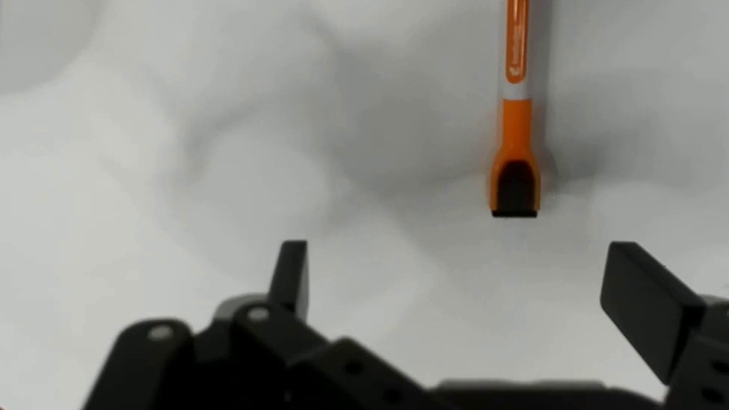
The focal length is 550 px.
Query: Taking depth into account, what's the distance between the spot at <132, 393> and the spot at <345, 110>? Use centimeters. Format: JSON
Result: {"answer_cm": 14}
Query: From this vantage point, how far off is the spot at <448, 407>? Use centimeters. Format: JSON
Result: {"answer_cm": 8}
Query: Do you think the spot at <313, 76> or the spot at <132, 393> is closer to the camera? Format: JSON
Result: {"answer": "spot at <132, 393>"}
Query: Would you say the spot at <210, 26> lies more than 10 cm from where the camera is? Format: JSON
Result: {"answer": true}
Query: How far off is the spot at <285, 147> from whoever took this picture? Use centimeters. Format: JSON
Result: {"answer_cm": 22}
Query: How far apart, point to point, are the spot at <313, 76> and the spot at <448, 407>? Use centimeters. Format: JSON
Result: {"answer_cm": 16}
